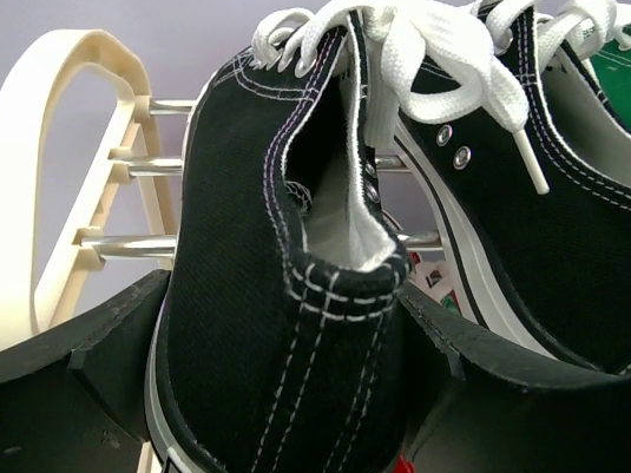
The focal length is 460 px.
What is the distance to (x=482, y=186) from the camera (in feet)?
0.530

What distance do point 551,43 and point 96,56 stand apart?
0.175m

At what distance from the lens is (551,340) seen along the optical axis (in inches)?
5.12

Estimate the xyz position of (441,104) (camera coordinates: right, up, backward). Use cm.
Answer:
(3.8, 4.0, -13.9)

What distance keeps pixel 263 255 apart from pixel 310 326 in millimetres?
19

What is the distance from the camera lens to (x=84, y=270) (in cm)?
17.9

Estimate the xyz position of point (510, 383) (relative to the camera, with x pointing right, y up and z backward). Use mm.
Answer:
(26, -20, -62)

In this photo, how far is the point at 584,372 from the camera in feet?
0.230

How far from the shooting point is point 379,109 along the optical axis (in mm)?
145

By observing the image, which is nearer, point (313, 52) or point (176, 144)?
point (313, 52)

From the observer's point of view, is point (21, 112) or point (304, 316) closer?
point (304, 316)

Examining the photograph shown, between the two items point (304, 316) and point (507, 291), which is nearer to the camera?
point (304, 316)

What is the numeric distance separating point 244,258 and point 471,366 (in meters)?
0.049

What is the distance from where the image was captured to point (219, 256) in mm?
104

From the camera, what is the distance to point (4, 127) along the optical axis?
0.437ft

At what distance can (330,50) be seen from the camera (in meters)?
0.131

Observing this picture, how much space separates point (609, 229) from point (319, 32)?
9.4 cm

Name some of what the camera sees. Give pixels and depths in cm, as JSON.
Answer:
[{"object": "black sneaker", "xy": [280, 341], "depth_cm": 8.7}]
